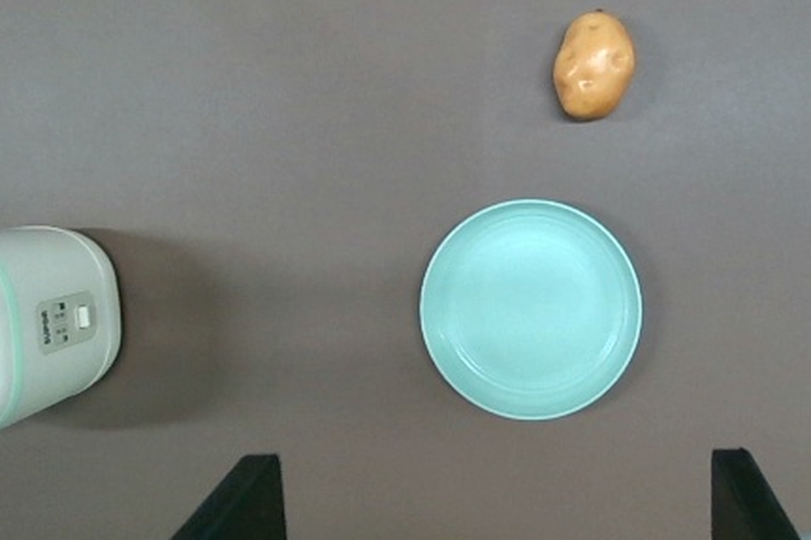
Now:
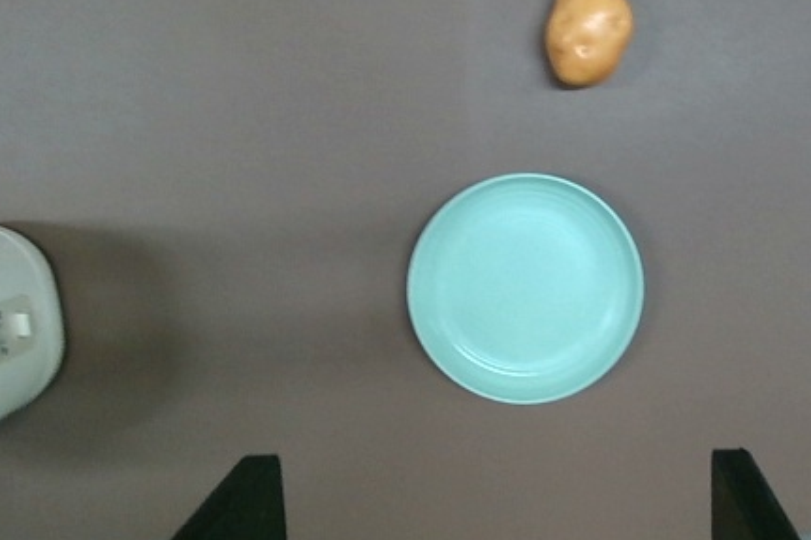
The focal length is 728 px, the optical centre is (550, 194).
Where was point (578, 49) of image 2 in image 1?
[580, 84]
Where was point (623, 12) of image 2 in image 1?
[625, 49]
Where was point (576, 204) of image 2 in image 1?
[581, 229]
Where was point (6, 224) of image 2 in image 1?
[80, 230]
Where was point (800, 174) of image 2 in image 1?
[804, 207]
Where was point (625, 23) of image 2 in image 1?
[627, 60]
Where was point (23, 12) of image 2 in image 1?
[106, 47]
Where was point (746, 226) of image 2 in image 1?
[748, 257]
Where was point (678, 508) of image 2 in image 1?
[677, 536]
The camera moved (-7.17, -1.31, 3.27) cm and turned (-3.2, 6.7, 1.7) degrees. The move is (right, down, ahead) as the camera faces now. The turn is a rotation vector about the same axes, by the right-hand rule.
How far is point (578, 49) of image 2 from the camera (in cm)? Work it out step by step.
Match in image 1: (580, 84)
Lens distortion: small
With the camera's turn undone = (580, 84) rotated by (3.2, -6.7, -1.7) degrees = (491, 42)
Disparity in x = 491 − 578 = -87 px
Pixels from centre = 491 − 550 = -59 px
Depth = (focal length × move right − pixels from centre × move ahead) ÷ disparity = (728 × (-7.17) − (-59) × 3.27) ÷ (-87) = (-5219.76 − (-192.93)) ÷ (-87) = -5026.83 ÷ (-87) = 57.8 cm
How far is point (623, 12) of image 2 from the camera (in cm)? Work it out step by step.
Match in image 1: (625, 49)
Lens distortion: small
With the camera's turn undone = (625, 49) rotated by (3.2, -6.7, -1.7) degrees = (535, 6)
Disparity in x = 535 − 623 = -88 px
Pixels from centre = 535 − 550 = -15 px
Depth = (focal length × move right − pixels from centre × move ahead) ÷ disparity = (728 × (-7.17) − (-15) × 3.27) ÷ (-88) = (-5219.76 − (-49.05)) ÷ (-88) = -5170.71 ÷ (-88) = 58.8 cm
